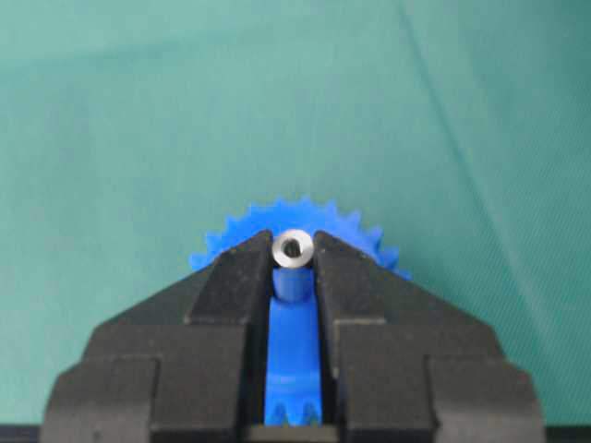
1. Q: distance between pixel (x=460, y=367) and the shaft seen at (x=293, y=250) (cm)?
6.7 centimetres.
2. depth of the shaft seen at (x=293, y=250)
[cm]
14.4 centimetres.
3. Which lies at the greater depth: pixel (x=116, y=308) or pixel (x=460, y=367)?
Pixel (x=116, y=308).
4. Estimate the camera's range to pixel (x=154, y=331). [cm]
9.2 centimetres.
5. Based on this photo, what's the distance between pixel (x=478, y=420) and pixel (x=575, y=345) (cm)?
16.0 centimetres.
